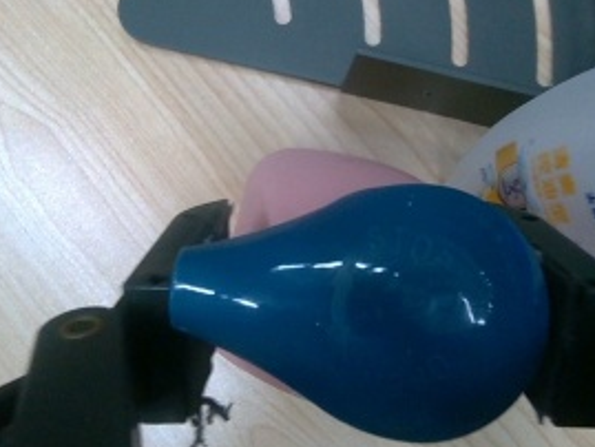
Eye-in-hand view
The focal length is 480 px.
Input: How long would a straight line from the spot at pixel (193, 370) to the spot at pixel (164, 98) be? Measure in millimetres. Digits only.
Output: 156
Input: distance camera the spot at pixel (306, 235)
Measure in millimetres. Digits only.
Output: 76
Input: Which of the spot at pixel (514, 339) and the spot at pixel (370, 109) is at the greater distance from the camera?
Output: spot at pixel (370, 109)
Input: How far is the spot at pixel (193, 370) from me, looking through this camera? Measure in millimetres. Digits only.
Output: 81
